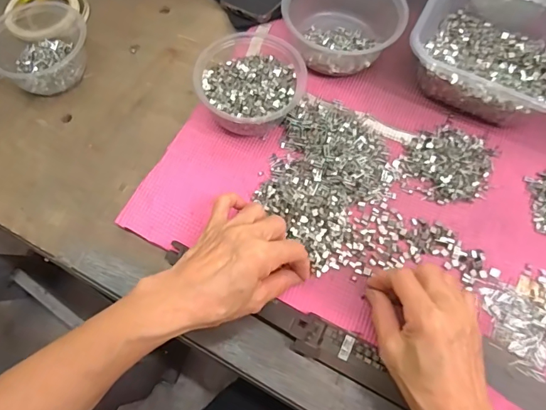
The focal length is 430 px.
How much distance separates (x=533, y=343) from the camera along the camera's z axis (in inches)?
15.92

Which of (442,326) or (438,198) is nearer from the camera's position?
(442,326)

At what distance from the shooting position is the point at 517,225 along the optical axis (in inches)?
17.71

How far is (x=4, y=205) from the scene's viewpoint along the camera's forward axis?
1.412 feet

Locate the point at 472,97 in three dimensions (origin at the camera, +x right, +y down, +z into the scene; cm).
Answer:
(20.9, -11.5, 46.5)

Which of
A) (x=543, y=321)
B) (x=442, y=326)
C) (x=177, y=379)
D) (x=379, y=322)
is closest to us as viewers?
(x=442, y=326)

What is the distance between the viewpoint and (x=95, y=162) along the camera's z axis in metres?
0.460

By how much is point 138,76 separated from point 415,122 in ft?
1.101

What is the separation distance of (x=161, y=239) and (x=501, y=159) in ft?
1.199

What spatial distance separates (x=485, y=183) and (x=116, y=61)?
0.450 metres

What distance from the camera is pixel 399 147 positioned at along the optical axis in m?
0.477

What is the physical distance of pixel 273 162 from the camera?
1.508 ft

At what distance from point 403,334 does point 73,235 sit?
0.320 metres

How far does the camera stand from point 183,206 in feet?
1.432

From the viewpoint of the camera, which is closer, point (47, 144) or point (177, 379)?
point (47, 144)

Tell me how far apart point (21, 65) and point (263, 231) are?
0.372m

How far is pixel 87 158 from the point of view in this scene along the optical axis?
0.462 m

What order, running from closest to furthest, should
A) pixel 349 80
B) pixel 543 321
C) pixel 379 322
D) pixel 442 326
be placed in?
pixel 442 326 < pixel 379 322 < pixel 543 321 < pixel 349 80

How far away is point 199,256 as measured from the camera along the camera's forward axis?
349 mm

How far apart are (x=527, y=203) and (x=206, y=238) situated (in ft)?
1.075

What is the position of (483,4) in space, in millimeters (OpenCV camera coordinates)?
(273, -263, 566)

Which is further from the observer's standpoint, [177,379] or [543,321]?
[177,379]

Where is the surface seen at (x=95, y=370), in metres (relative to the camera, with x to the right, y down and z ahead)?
(-0.131, 0.120, 0.315)
